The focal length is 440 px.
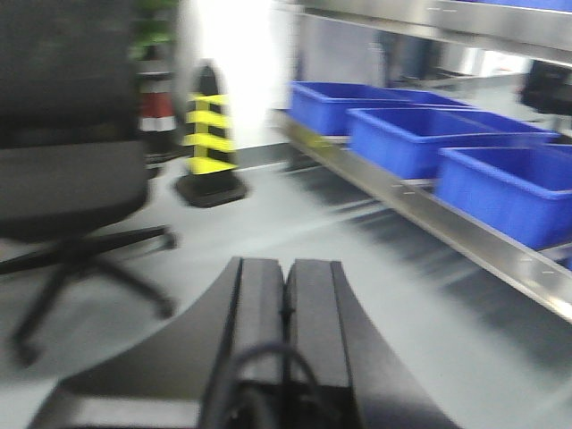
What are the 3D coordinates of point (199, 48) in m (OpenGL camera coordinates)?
(-0.372, 0.713, -2.180)

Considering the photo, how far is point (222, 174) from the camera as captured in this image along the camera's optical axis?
221.3 cm

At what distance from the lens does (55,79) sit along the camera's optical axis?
1300 mm

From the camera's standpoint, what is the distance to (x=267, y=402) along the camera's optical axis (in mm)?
74

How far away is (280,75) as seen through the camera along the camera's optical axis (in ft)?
7.796

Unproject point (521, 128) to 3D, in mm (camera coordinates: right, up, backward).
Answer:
(928, 243, -1664)

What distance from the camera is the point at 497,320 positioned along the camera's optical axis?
56.18 inches

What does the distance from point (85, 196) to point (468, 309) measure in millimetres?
1243

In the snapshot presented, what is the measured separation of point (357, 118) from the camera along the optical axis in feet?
5.607

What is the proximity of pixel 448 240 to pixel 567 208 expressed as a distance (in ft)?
1.068

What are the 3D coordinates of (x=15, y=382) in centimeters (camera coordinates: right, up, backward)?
(-67.0, -49.0, -113.6)

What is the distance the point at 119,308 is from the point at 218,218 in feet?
2.207

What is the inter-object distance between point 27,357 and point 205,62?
1432mm

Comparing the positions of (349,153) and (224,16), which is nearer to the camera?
(349,153)

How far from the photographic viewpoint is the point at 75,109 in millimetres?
1354

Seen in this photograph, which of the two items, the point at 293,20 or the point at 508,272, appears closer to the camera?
the point at 508,272

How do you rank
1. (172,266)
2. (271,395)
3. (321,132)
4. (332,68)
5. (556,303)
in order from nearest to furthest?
(271,395) → (556,303) → (172,266) → (321,132) → (332,68)

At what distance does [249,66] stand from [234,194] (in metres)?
0.669

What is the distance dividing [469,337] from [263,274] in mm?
1439

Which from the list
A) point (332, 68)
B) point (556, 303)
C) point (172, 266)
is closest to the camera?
point (556, 303)

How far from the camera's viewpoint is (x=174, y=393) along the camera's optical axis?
64mm

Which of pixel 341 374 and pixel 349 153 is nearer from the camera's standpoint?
pixel 341 374

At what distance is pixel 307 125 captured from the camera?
2.049 metres
